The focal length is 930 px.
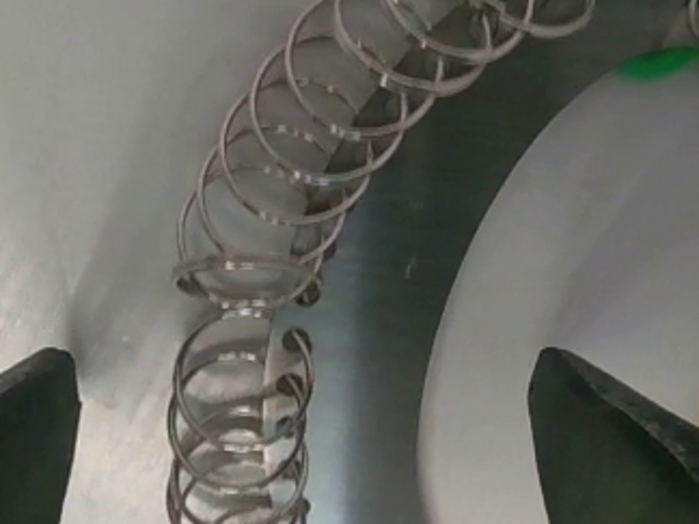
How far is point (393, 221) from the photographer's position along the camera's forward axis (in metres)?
0.14

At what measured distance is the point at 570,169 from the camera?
0.14 m

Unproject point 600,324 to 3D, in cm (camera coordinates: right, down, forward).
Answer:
(4.1, 1.0, 15.5)

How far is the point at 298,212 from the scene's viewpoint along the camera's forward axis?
143mm

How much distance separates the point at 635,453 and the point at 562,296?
2.05 inches

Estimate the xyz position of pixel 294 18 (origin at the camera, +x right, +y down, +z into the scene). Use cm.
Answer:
(-0.8, -3.5, 13.4)

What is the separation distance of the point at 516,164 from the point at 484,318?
0.03 m

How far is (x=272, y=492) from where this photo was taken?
16.2cm

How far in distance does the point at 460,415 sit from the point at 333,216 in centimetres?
4.3

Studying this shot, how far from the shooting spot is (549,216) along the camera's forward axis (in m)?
0.15

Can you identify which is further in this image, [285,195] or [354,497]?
[354,497]

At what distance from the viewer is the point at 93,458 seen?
0.514 ft

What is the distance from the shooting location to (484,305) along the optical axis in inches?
5.98

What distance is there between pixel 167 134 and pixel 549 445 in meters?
0.07

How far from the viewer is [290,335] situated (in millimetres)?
150

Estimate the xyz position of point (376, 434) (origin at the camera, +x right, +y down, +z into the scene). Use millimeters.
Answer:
(4, 29, 159)

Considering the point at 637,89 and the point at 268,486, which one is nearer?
the point at 637,89

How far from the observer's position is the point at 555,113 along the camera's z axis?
141 millimetres

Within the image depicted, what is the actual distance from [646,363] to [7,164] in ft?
0.35

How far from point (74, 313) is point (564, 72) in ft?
0.28

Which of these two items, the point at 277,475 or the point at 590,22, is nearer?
the point at 590,22
